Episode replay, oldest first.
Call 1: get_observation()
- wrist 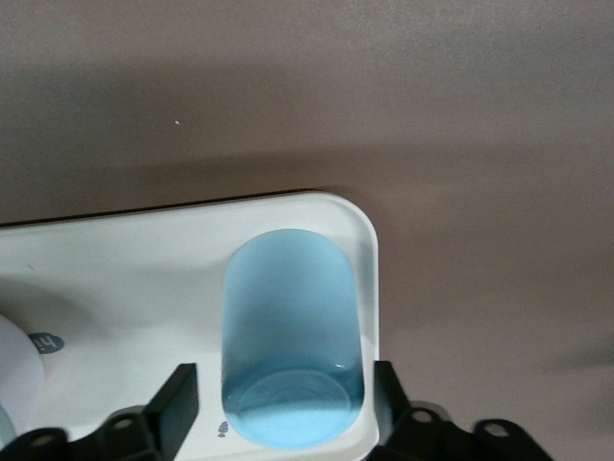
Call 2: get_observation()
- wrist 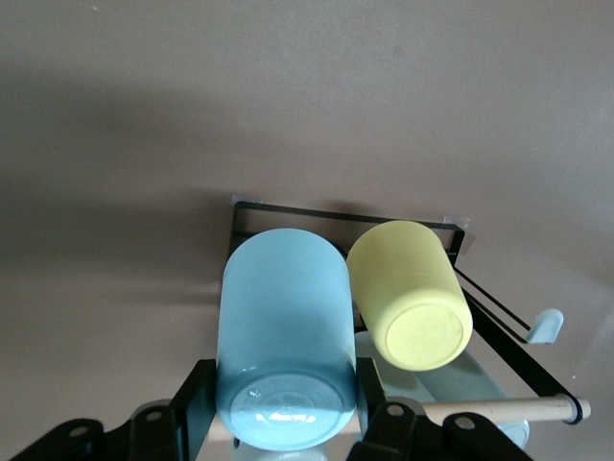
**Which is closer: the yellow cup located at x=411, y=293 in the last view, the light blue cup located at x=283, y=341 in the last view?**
the light blue cup

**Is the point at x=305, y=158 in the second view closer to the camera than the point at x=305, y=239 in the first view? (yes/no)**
no

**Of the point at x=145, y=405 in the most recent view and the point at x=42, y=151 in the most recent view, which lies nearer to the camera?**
the point at x=145, y=405 in the most recent view

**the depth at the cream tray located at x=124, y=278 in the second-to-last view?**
0.204m

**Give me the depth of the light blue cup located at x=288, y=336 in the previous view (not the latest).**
0.138m

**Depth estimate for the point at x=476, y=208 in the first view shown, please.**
0.207m

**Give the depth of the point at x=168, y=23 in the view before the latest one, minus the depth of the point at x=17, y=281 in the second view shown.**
-0.148m

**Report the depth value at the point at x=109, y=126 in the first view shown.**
0.171m

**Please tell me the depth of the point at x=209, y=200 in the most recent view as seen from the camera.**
0.315m

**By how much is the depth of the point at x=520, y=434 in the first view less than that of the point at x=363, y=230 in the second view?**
0.259m

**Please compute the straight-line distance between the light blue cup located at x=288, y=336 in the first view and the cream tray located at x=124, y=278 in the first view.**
0.117m

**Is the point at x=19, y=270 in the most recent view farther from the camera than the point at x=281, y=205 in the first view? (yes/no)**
yes

